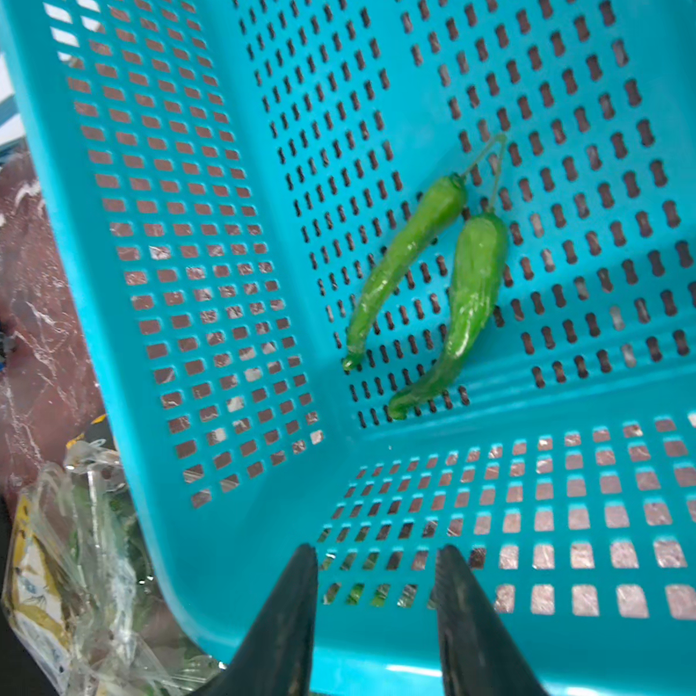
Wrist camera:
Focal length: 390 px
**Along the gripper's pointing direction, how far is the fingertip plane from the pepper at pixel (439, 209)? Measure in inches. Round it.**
about 5 inches

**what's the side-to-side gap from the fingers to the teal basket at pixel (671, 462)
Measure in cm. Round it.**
right: 10 centimeters

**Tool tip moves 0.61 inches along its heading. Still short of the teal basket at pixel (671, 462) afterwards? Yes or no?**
yes

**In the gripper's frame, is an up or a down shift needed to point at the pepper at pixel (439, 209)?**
up

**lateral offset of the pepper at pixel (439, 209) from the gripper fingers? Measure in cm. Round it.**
right: 3 centimeters

